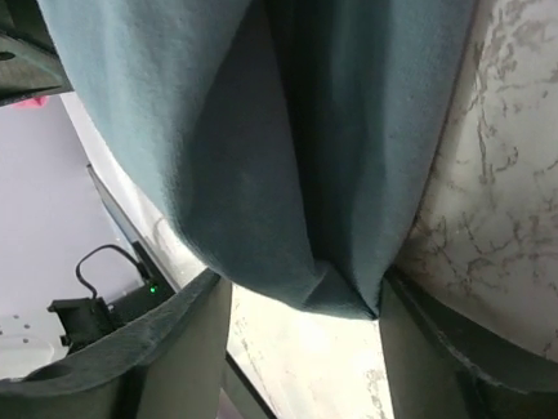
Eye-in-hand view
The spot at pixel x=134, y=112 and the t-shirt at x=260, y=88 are 1.1 inches apart.
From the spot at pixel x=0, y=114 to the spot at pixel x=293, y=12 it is 29.8 inches.
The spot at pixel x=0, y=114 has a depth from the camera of 29.3 inches.
